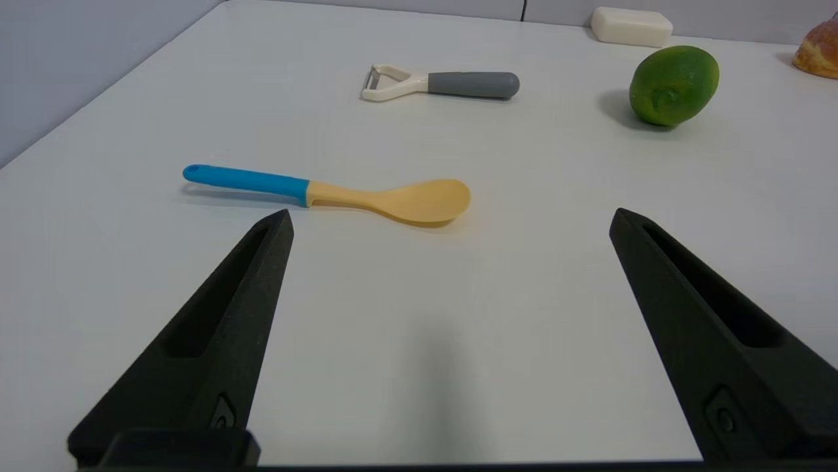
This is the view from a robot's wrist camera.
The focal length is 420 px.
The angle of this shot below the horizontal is 44°.
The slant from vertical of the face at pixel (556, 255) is 90°.
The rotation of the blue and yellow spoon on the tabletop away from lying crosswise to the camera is 3°.
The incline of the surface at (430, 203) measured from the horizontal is 10°.
